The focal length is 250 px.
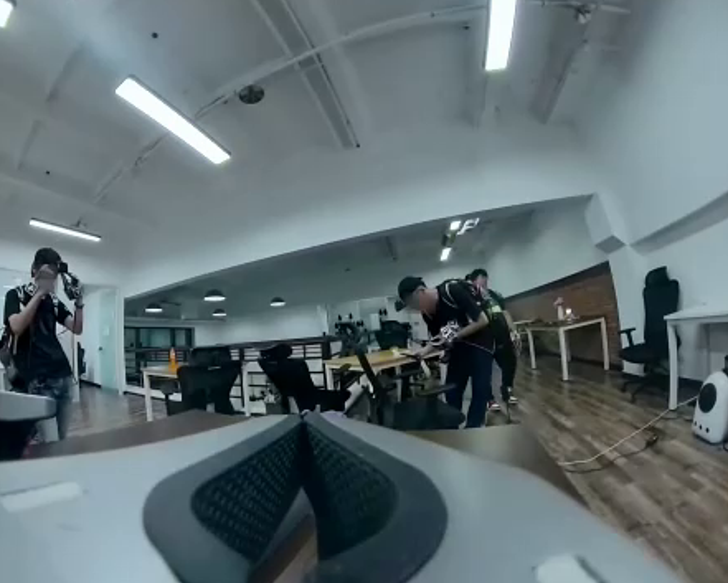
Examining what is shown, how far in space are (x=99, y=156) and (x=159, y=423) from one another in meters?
3.775

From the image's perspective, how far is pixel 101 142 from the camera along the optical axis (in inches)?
66.17

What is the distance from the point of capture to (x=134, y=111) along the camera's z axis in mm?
1573

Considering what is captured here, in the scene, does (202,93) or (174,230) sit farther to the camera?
(174,230)

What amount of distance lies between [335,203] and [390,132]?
117.8 centimetres

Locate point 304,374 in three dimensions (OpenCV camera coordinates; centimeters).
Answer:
(-42.3, 61.8, 173.8)

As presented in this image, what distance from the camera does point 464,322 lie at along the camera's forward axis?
185.1 centimetres

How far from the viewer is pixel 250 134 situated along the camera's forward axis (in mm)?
2467

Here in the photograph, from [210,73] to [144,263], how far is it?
3.892 m

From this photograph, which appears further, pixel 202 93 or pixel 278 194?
pixel 278 194

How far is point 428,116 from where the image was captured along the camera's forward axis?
2.695 metres

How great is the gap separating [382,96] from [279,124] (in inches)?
47.67

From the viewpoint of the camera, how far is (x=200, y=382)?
4.903 ft

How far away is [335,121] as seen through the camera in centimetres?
254.8

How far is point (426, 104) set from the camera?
2.518m

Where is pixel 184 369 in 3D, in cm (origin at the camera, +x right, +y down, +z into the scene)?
(-122.8, 56.1, 137.8)

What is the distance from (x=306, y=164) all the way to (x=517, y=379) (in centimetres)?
440.6

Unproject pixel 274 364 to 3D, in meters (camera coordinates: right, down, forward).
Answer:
(-0.666, 0.566, 1.757)

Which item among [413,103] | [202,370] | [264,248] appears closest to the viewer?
[202,370]

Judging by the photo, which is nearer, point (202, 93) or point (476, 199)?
point (202, 93)

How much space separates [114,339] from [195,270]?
2.829 metres

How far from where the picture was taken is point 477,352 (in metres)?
1.851

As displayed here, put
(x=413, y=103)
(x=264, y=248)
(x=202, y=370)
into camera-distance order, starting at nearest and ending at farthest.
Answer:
(x=202, y=370) → (x=413, y=103) → (x=264, y=248)
